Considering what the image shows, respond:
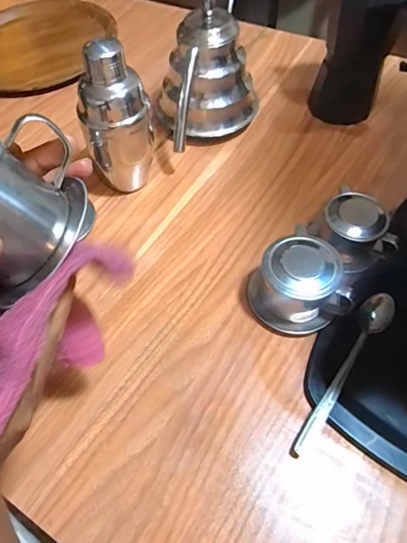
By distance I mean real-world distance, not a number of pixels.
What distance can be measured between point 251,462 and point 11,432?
0.225 meters

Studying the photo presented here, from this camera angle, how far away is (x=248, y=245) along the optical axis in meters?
0.475

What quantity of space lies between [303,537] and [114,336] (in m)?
0.241

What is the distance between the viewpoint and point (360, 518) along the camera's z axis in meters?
0.321

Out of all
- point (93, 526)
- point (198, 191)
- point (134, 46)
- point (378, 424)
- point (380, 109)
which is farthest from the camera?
point (134, 46)

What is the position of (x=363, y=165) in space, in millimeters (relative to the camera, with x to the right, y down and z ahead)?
(206, -137, 547)

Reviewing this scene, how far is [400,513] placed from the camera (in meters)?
0.327

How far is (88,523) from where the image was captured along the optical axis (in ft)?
1.030

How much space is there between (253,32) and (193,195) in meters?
0.397

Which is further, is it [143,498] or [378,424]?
[378,424]

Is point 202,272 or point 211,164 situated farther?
point 211,164

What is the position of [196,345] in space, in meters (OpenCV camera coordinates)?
(-0.007, 0.076, 0.405)

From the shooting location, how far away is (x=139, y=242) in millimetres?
477

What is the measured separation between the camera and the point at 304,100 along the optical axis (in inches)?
24.55

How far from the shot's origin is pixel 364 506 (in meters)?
0.326

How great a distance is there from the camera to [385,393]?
377 mm

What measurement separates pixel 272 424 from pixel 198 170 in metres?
0.337

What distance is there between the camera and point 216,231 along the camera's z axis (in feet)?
1.604

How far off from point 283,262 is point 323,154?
0.244 metres

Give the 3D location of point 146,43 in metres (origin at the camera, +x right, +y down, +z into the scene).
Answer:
(-0.104, -0.407, 0.727)

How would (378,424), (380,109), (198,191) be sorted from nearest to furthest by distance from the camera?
(378,424)
(198,191)
(380,109)
